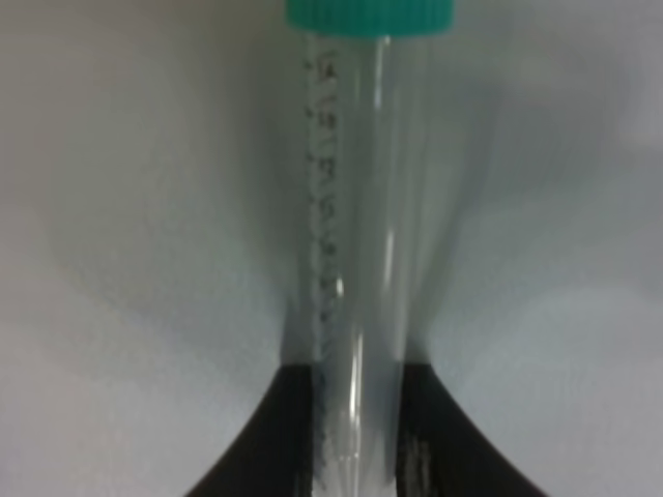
**Question:** Estimate depth: pixel (142, 344). (in centimetres)
**Answer:** 12.5 cm

**Question:** camera to pixel (278, 126) distance pls
(in centimetres)
**Answer:** 10.1 cm

**Question:** How far away from the viewer does pixel (545, 53) sit (centimetres)?
**Answer:** 9.7 cm

**Question:** Quick one: depth of pixel (6, 163) (centimetres)?
**Answer:** 10.8 cm

**Question:** At what distance from the camera does pixel (118, 458) appear (centimetres)?
**Answer:** 9.4 cm

**Question:** Work out how far pixel (498, 161) is from the camera's viewpoint. (in centimetres)
**Answer:** 10.6 cm

